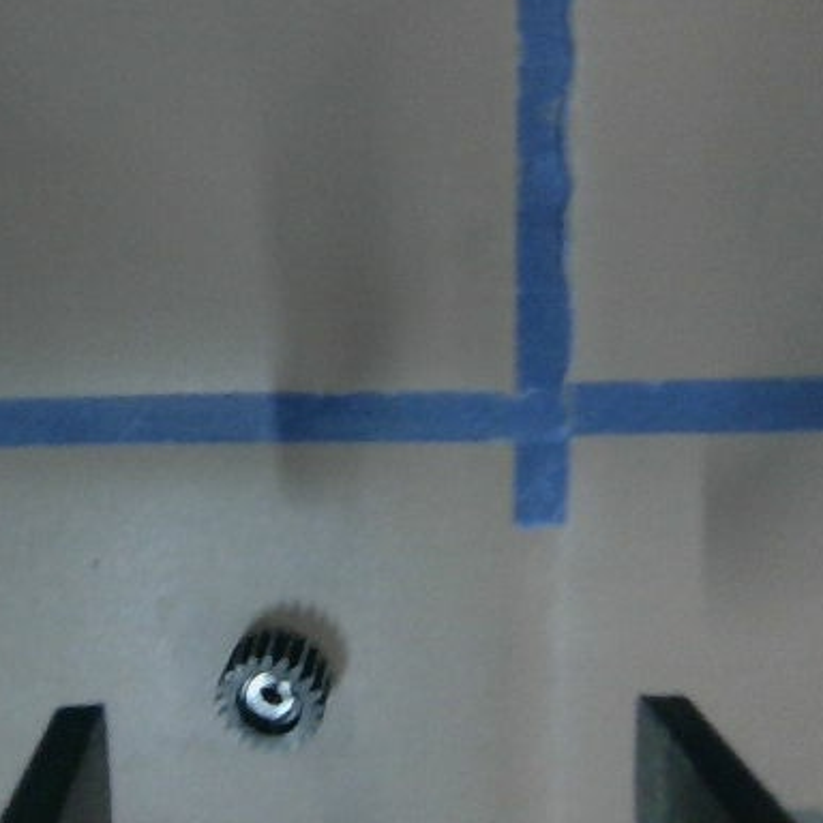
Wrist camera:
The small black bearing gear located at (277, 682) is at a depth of 7.8 inches.
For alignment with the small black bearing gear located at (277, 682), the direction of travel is left.
